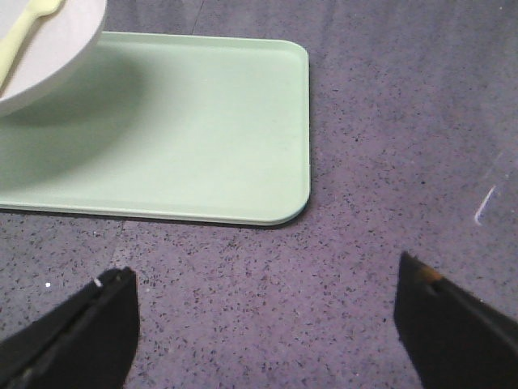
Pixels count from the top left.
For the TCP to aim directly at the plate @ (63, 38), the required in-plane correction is 15.5 cm left and 6.8 cm up.
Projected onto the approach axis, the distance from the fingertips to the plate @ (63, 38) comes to 23.3 cm.
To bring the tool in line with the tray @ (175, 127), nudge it left.
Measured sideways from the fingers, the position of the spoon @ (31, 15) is 18.6 cm left.
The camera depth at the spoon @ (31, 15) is 32.2 cm.
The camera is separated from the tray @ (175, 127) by 37.4 cm.
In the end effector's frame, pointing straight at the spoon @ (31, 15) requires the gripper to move up.
